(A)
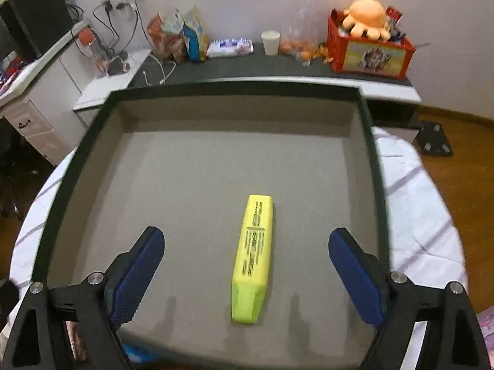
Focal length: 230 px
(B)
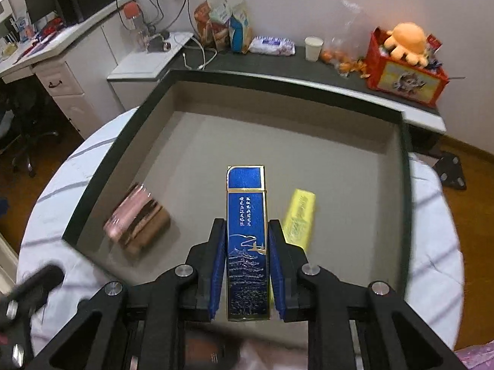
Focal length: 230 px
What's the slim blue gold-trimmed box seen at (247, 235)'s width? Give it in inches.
0.7 inches.

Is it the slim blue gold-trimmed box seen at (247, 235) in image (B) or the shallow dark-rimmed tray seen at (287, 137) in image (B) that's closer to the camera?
The slim blue gold-trimmed box.

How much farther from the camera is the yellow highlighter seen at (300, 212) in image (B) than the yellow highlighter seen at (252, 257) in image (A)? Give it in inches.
1.4 inches.

